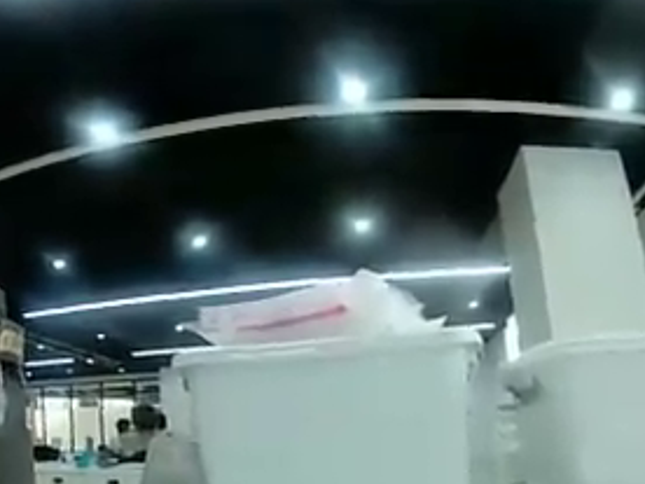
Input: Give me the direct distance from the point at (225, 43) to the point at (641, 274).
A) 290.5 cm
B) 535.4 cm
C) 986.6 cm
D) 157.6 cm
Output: A
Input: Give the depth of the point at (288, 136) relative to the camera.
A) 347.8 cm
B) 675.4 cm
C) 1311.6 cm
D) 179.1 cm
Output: A
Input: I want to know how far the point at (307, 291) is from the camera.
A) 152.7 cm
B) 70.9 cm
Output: B
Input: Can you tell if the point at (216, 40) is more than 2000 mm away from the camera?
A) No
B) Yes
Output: B
